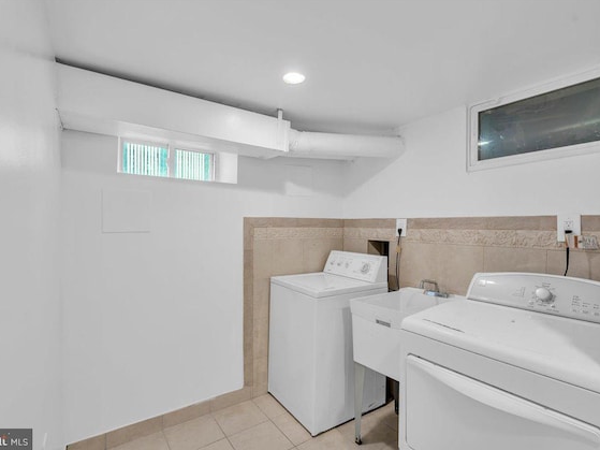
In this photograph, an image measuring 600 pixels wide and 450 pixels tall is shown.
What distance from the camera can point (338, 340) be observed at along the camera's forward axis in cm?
210

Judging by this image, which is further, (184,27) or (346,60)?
(346,60)

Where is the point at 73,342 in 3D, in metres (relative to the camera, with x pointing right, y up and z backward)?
(-1.30, -0.67, -1.79)

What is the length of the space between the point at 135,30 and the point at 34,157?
65 cm

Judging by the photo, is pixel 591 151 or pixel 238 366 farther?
pixel 238 366

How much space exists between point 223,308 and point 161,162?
3.78ft

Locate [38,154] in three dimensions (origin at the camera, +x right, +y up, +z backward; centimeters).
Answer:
(-88, 24, -104)

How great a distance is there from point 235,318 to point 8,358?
1.72 m

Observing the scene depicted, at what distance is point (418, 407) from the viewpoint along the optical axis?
4.37ft

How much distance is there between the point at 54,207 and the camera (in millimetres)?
1433

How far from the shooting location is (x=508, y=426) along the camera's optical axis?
1029 mm

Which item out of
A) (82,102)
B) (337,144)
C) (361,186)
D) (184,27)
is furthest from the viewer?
(361,186)

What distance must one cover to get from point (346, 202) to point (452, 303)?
58.9 inches

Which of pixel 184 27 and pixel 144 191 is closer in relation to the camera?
pixel 184 27

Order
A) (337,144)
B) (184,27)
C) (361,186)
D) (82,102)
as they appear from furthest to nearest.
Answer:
(361,186) > (337,144) > (82,102) > (184,27)

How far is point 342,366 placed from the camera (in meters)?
2.11

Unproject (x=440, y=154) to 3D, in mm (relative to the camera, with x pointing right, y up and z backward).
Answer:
(985, 496, -2161)

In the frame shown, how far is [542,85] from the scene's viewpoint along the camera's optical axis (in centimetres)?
168

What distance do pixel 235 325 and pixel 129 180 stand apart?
1274 millimetres

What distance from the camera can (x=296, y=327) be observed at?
85.8 inches

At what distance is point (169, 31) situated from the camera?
126cm

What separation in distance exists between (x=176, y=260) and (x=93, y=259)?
1.54 feet

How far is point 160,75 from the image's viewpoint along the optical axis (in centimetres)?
163
